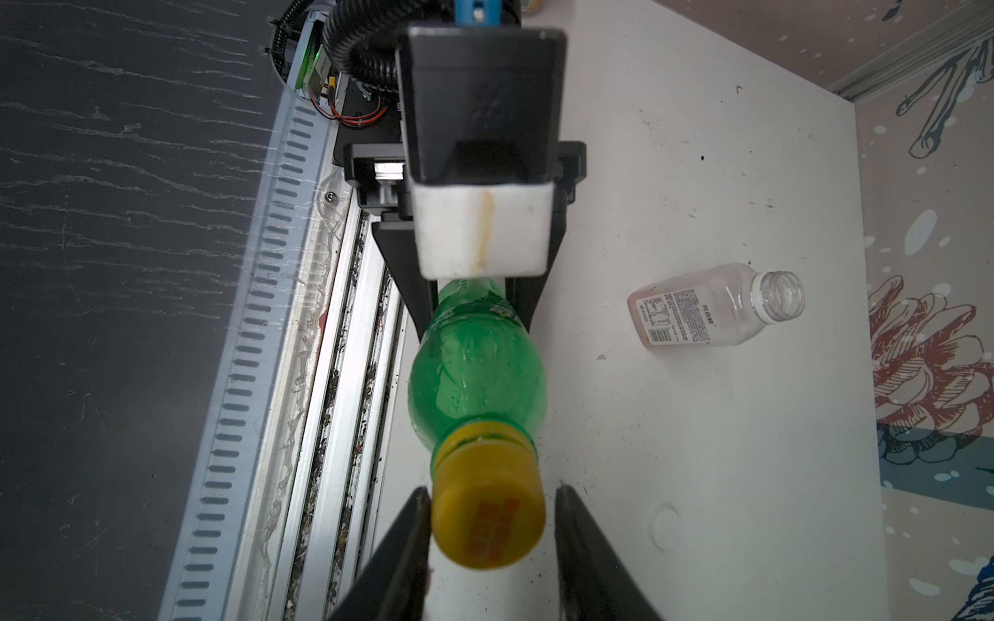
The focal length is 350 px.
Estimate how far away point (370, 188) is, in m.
0.146
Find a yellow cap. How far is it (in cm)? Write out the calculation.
Pixel: (488, 499)
Edges: (433, 494), (543, 494)
Size in the image = 543 - 433 = 110 px
True size ≈ 2.7 cm
Depth = focal length · true size / size in the image = 350 · 2.7 / 110 = 8.6 cm
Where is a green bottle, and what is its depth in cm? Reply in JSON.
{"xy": [478, 373], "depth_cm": 12.2}
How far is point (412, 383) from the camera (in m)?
0.138
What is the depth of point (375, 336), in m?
0.323
